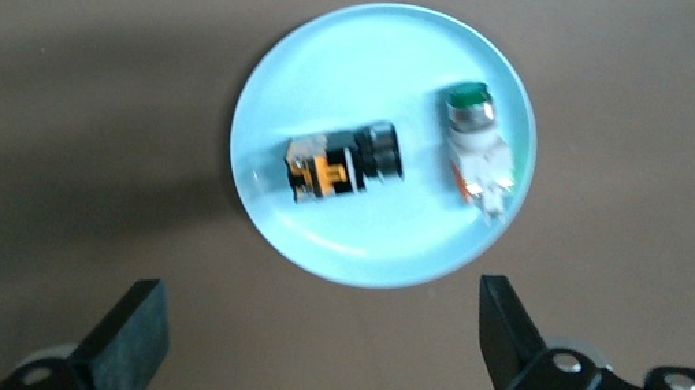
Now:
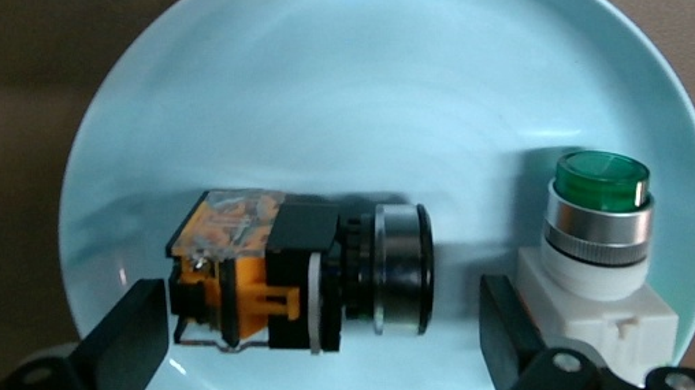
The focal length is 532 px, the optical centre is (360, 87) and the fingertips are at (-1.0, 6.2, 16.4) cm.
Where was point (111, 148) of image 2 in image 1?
[246, 125]
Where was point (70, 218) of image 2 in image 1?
[235, 160]
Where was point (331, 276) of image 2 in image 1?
[356, 158]
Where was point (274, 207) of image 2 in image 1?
[324, 137]
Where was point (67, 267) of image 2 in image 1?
[237, 182]
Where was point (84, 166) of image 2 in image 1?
[237, 135]
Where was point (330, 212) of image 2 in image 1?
[350, 134]
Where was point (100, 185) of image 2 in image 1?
[244, 143]
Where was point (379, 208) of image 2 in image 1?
[372, 128]
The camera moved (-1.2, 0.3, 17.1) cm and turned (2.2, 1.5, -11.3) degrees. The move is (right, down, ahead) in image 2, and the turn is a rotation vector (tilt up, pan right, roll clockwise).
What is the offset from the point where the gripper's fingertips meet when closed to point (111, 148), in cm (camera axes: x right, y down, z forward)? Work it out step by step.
In image 1: (246, 125)
Lens distortion: small
Corrected for the turn = (246, 125) rotated by (-2.2, -1.5, 11.3) degrees = (224, 121)
Parallax in x = 224 - 111 = 113 px
Pixels from centre = 224 - 360 = -136 px
Depth = (focal length * move right - pixels from centre * move ahead) / parallax = (532 * (-1.2) - (-136) * 17.1) / 113 = (-638.4 - (-2325.6)) / 113 = 1687.2 / 113 = 14.9 cm
Right of the camera = (x - centre x) * depth / focal length = (111 - 360) * 14.9 / 532 = -7.0 cm
Down from the camera = (y - centre y) * depth / focal length = (148 - 87) * 14.9 / 532 = 1.7 cm
From the fingertips = (right, down, depth) - fingertips = (-7.0, 1.7, 14.9) - (-1.0, 6.2, 16.4) = (-6.0, -4.5, -1.5) cm
Between the fingers? no
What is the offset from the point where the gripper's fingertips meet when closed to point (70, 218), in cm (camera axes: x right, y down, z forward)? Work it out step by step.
In image 1: (235, 160)
Lens distortion: small
Corrected for the turn = (235, 160) rotated by (-2.2, -1.5, 11.3) degrees = (206, 154)
Parallax in x = 206 - 70 = 136 px
Pixels from centre = 206 - 360 = -154 px
Depth = (focal length * move right - pixels from centre * move ahead) / parallax = (532 * (-1.2) - (-154) * 17.1) / 136 = (-638.4 - (-2633.4)) / 136 = 1995 / 136 = 14.7 cm
Right of the camera = (x - centre x) * depth / focal length = (70 - 360) * 14.7 / 532 = -8.0 cm
Down from the camera = (y - centre y) * depth / focal length = (218 - 87) * 14.7 / 532 = 3.6 cm
From the fingertips = (right, down, depth) - fingertips = (-8.0, 3.6, 14.7) - (-1.0, 6.2, 16.4) = (-7.0, -2.6, -1.7) cm
Between the fingers? no
